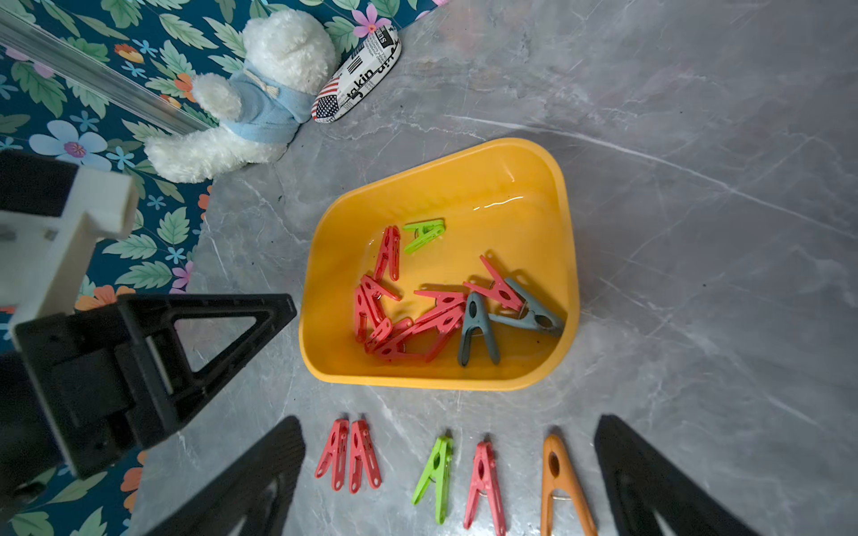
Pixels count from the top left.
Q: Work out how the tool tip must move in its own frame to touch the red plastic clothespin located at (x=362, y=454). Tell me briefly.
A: The move is 7.3 centimeters left, 18.2 centimeters down and 10.9 centimeters forward.
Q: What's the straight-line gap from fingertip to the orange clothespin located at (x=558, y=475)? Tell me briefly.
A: Around 15.4 centimeters, I'd say.
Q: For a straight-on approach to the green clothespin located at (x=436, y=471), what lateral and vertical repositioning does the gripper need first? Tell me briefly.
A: 0.4 centimeters left and 15.8 centimeters down, roughly.
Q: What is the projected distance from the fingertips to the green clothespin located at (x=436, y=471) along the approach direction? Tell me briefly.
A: Roughly 8.1 centimeters.
